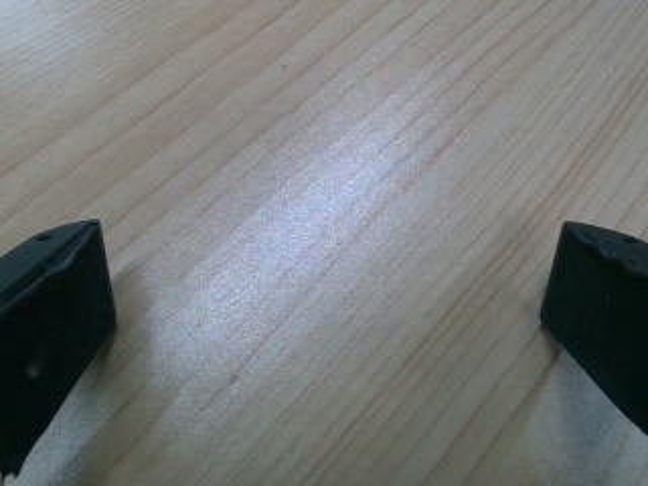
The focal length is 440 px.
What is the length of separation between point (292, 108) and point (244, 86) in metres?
0.015

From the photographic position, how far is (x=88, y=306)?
7.5cm

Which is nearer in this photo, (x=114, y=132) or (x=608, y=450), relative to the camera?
(x=608, y=450)

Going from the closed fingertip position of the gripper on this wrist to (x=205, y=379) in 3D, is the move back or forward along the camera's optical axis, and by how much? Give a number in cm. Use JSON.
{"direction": "back", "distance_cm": 1.8}

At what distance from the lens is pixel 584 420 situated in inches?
3.63

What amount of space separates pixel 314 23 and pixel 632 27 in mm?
96

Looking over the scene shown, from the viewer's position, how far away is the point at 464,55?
0.129 meters

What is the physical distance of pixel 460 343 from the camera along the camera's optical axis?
0.316ft

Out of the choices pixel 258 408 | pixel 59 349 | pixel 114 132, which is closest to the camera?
pixel 59 349

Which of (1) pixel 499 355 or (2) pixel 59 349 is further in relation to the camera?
(1) pixel 499 355

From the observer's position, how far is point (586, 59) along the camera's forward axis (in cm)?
13.1

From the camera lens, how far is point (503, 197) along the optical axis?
11.1cm

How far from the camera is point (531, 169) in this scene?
4.52 inches

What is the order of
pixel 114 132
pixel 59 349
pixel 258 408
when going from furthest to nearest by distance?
1. pixel 114 132
2. pixel 258 408
3. pixel 59 349

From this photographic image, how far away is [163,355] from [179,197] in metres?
0.038

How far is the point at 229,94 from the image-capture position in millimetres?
118

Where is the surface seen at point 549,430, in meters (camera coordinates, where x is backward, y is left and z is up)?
(-0.091, -0.045, -0.038)

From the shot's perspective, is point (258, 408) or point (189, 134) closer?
point (258, 408)

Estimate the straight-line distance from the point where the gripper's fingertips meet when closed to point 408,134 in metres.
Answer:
0.034

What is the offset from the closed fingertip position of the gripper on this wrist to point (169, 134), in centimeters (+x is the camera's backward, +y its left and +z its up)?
(-0.4, 3.9, 2.4)

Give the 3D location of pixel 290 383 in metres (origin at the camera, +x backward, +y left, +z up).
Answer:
(-0.091, 0.007, -0.029)

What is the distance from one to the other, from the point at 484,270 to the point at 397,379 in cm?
3.3

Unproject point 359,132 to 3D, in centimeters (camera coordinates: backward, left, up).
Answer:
(-11.6, -0.9, 2.9)

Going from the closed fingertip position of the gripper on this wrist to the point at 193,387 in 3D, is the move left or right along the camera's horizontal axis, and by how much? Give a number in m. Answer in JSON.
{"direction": "left", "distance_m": 0.026}

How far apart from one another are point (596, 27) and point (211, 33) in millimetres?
115

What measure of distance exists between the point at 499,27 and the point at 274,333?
11.2 centimetres

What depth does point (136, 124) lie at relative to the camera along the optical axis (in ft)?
0.369
